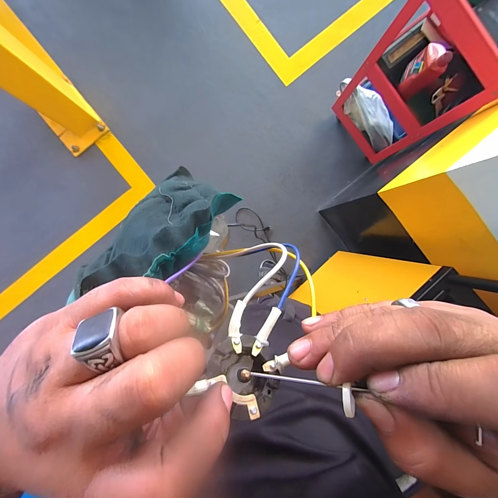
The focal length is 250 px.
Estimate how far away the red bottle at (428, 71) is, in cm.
80.1
